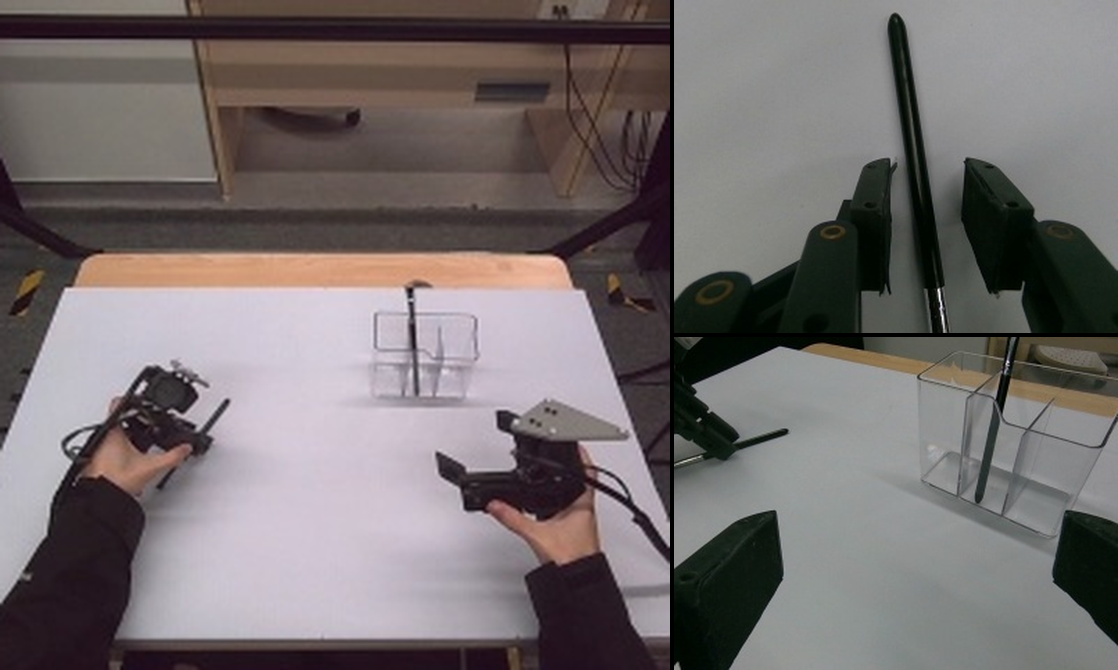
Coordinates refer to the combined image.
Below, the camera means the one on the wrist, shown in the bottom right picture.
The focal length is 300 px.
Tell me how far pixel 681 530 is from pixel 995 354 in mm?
1490

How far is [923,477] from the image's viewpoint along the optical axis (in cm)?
28.5

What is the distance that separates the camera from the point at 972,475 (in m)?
0.241

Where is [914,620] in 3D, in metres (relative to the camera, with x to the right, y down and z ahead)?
(0.012, 0.076, 0.196)

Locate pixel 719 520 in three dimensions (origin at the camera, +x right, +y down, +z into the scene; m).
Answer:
(-0.163, 0.016, 0.274)

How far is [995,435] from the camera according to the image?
0.673 feet

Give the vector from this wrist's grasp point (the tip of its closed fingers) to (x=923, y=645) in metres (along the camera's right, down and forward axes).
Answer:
(0.010, 0.081, 0.072)

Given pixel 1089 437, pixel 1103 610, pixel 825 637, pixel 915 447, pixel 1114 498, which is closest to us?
pixel 1103 610

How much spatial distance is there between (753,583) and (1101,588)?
0.289ft

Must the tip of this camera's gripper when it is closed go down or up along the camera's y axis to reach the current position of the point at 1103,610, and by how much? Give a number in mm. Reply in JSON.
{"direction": "down", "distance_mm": 21}

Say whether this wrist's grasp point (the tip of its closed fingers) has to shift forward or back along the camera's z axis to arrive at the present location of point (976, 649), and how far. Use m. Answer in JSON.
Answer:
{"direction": "forward", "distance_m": 0.068}

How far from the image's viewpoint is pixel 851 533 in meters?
0.251

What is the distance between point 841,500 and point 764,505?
0.241 ft

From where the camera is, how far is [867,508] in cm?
27.0

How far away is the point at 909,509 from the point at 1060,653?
0.483 feet

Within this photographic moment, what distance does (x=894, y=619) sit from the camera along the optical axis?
197 mm

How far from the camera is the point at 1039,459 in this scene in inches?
7.66

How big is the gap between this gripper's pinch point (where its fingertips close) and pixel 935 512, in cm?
15.1

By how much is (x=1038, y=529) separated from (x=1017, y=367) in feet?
0.408

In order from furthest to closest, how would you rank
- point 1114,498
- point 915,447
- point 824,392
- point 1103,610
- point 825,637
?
1. point 824,392
2. point 915,447
3. point 1114,498
4. point 825,637
5. point 1103,610

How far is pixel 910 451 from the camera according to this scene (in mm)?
324

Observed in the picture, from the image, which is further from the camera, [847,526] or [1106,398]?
[847,526]

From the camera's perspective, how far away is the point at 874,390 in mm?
433

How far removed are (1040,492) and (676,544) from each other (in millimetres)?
299

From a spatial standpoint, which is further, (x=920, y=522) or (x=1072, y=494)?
(x=920, y=522)

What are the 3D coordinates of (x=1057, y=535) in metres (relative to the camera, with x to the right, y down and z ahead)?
(0.124, 0.025, 0.233)

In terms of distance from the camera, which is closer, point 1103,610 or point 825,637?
point 1103,610
